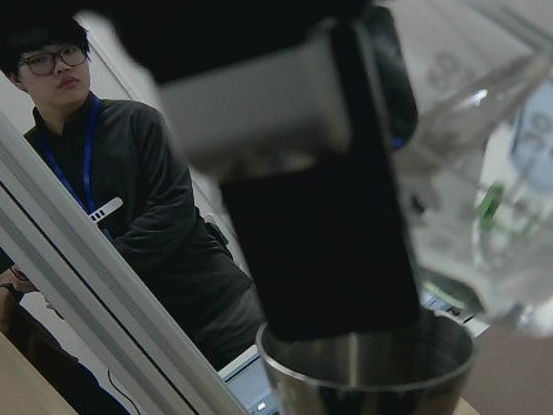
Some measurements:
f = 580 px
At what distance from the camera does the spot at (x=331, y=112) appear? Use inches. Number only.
3.4
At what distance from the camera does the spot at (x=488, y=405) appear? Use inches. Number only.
18.7
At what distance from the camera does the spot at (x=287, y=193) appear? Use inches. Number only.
3.9
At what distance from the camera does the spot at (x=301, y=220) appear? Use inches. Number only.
4.0
